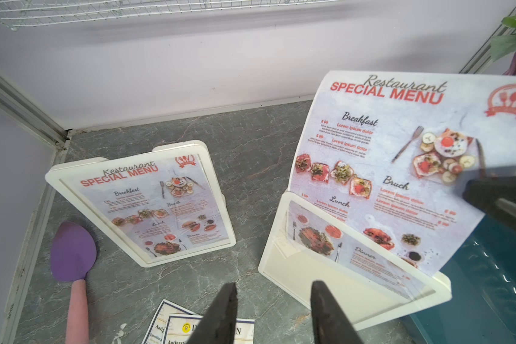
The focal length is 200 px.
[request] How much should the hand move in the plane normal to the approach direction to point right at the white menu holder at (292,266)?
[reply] Right: 3.2 centimeters / down: 14.5 centimeters
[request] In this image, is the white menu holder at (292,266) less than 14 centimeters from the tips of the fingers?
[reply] No
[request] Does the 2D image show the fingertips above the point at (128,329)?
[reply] Yes
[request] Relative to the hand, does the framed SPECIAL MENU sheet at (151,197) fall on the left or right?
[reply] Left
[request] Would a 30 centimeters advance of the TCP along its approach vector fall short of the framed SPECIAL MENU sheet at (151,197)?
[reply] No
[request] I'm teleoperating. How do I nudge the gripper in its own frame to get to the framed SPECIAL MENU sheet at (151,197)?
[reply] Left: 15.2 centimeters / down: 5.0 centimeters / forward: 16.1 centimeters
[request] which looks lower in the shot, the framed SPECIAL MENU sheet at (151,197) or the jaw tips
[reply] The jaw tips
